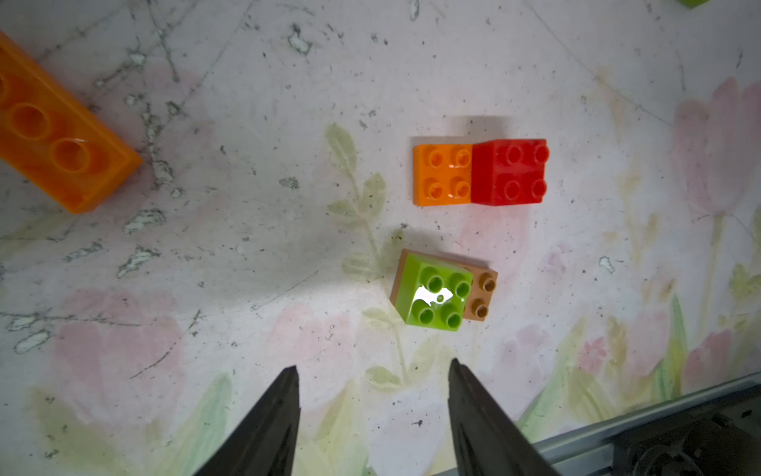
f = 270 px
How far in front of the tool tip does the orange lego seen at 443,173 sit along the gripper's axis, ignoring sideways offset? The orange lego seen at 443,173 lies ahead of the gripper tips, along the gripper axis, by 3.3 inches.
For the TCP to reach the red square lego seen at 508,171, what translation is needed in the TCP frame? In the end effector's own frame, reaching the red square lego seen at 508,171 takes a move of 2.7 inches right, 2.0 inches up and 2.9 inches forward.
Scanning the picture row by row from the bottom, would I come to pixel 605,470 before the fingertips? Yes.
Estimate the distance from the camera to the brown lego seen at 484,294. Looking through the camera, the brown lego seen at 484,294 is about 6.6 inches away.
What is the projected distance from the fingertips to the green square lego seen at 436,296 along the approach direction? Along the tool axis, the green square lego seen at 436,296 sits beyond the tool tip by 1.8 inches.
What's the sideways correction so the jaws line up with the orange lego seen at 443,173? The left/right displacement of the orange lego seen at 443,173 relative to the tool tip is 1.5 inches right.
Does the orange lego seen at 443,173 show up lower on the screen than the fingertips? No.
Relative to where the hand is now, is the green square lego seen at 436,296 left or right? The green square lego seen at 436,296 is positioned to the gripper's right.
